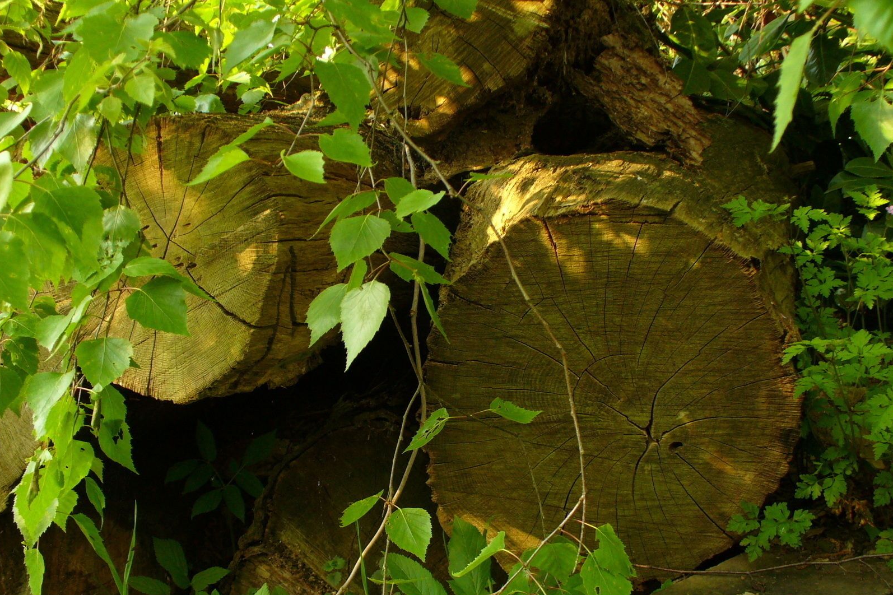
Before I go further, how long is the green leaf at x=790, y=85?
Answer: 0.054 meters.
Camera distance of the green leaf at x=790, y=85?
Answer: 0.432 meters.
